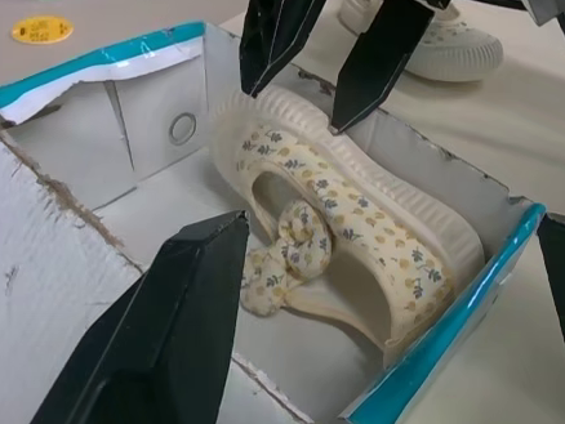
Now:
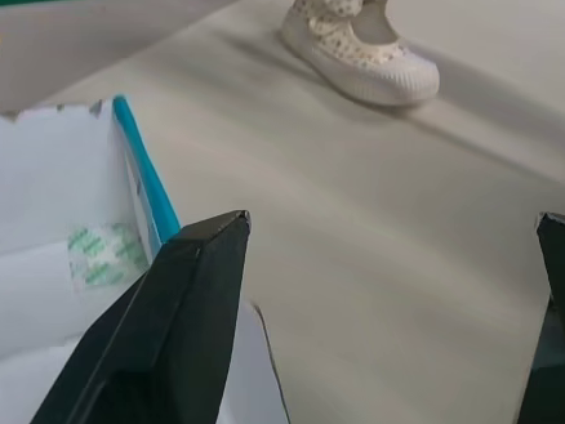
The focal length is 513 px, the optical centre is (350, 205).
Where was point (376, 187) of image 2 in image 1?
hidden
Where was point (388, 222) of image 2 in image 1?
hidden
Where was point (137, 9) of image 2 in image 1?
out of view
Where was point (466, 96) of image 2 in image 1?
[528, 71]
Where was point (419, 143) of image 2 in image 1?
[484, 119]
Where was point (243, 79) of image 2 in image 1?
[305, 59]
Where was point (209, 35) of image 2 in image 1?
hidden
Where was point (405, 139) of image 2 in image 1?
[470, 116]
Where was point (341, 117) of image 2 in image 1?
[404, 95]
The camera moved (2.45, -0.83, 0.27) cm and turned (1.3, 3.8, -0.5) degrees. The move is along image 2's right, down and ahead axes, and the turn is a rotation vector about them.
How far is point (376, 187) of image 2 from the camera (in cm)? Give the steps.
In image 1: hidden, so can't triangulate
Depth by eye ≈ 36.2 cm
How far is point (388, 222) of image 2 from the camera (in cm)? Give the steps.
In image 1: hidden, so can't triangulate
Depth by eye ≈ 33.9 cm
